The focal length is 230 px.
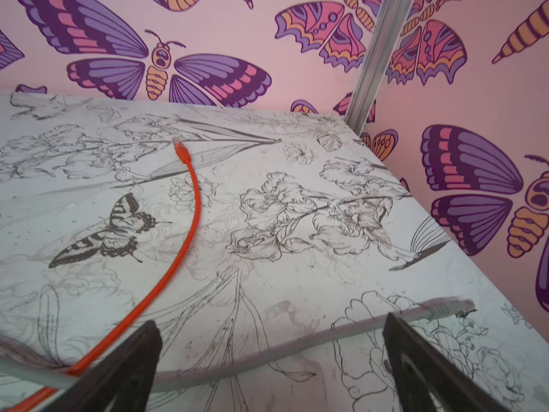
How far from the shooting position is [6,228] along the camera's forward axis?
7.79 inches

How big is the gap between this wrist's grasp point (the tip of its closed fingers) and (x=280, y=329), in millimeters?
89

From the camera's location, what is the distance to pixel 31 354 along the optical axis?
0.465 feet

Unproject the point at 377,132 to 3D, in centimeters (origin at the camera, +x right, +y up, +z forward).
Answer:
(21.2, 14.1, 47.6)

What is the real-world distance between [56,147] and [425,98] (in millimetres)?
526

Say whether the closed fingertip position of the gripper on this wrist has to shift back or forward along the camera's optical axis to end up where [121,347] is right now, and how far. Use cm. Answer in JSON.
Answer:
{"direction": "back", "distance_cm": 1.8}

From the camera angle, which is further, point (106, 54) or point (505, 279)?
point (106, 54)

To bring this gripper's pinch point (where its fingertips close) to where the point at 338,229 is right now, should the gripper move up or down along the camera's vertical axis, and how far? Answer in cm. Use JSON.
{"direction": "up", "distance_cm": 2.4}

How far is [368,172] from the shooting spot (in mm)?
357

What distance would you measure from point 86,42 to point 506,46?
575 mm

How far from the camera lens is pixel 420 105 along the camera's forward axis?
375 millimetres

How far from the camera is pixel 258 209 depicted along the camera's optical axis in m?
0.263

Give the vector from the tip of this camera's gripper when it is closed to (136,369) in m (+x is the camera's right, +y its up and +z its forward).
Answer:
(-0.045, -0.004, -0.016)

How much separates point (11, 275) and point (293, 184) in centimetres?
27.0

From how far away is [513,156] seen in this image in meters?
0.261

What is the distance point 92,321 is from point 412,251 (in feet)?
0.951

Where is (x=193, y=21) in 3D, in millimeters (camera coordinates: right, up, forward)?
(-133, 282, 371)

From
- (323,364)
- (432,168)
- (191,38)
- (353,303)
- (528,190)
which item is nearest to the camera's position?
(323,364)

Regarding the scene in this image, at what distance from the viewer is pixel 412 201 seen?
318 millimetres

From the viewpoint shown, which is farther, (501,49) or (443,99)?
(443,99)

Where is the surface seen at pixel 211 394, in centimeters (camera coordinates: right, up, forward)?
(-3.8, -10.7, 14.3)

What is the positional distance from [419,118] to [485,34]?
11.8cm

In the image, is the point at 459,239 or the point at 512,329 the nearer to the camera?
the point at 512,329

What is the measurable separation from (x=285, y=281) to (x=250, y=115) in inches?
13.00

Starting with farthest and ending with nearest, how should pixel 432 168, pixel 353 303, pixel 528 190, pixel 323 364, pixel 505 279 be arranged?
pixel 432 168 → pixel 505 279 → pixel 528 190 → pixel 353 303 → pixel 323 364

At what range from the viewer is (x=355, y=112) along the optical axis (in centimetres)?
49.9

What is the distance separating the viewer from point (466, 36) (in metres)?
0.304
